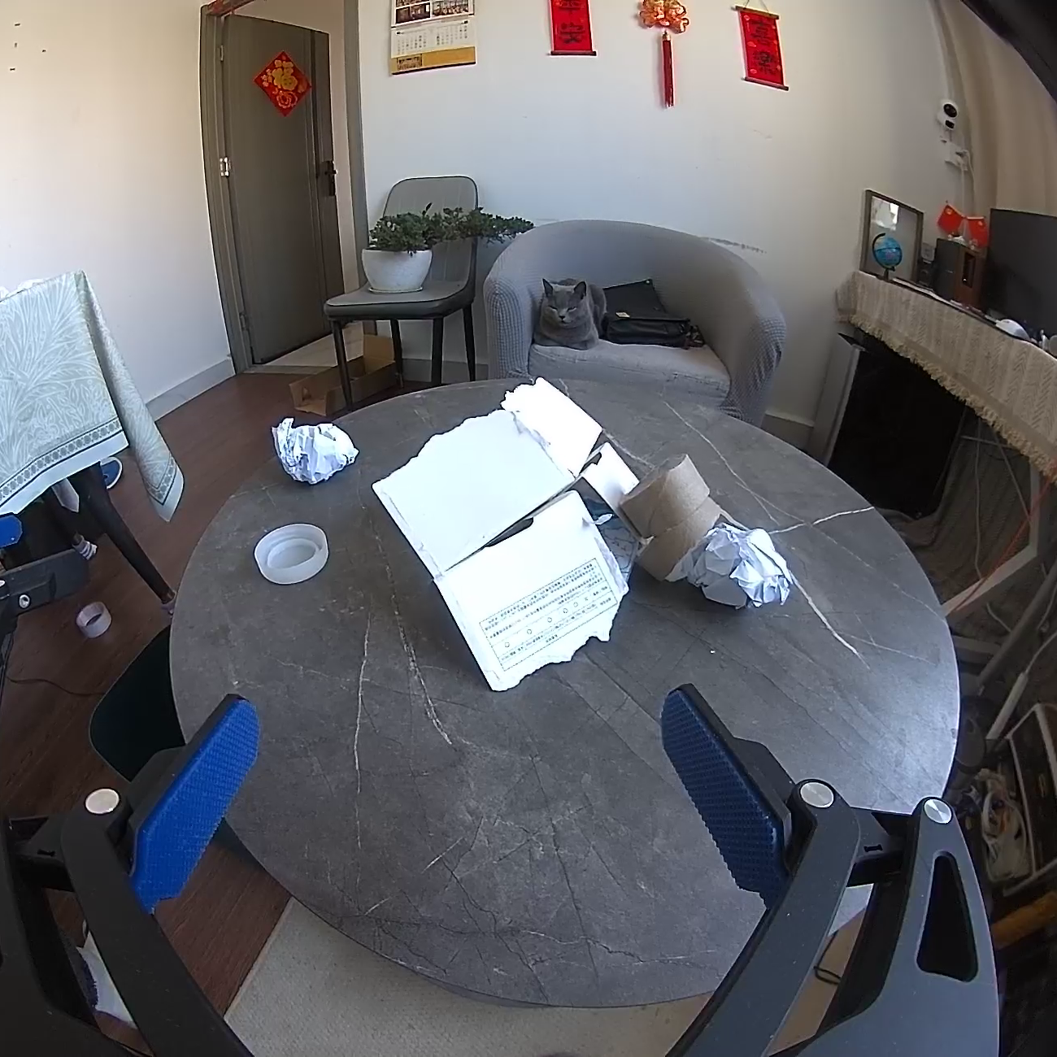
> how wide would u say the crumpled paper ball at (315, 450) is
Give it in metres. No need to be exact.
about 0.05 metres
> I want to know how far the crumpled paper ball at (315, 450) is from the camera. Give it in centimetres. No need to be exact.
about 31 centimetres
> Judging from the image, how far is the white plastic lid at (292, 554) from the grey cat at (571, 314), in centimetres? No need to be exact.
about 98 centimetres
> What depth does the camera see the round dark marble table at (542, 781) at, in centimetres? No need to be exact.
about 17 centimetres
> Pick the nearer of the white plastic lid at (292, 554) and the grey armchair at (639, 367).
the white plastic lid
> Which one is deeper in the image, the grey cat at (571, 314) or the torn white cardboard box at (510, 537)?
the grey cat
